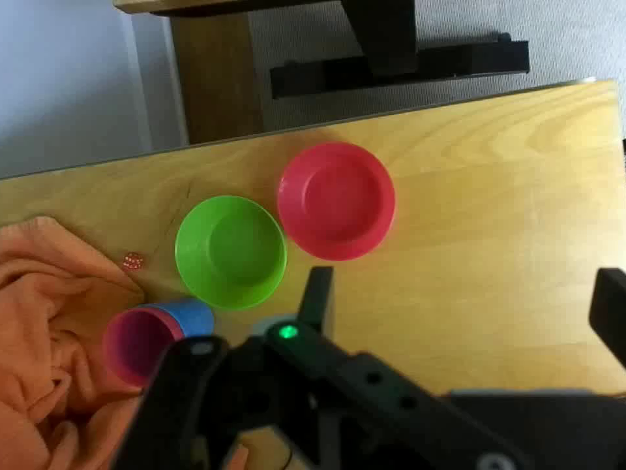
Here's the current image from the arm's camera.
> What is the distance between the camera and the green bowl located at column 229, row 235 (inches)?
Its depth is about 21.2 in.
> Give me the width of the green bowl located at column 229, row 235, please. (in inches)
I'd estimate 4.5 in.
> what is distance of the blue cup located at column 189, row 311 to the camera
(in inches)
Somewhere near 20.3 in.
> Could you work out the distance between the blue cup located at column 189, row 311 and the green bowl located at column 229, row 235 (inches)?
Approximately 3.6 in.
